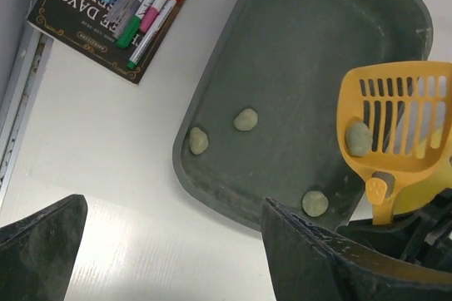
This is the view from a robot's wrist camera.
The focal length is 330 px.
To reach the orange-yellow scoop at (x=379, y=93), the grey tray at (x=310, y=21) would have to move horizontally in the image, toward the right.
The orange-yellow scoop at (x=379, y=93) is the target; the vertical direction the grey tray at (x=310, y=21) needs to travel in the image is down.
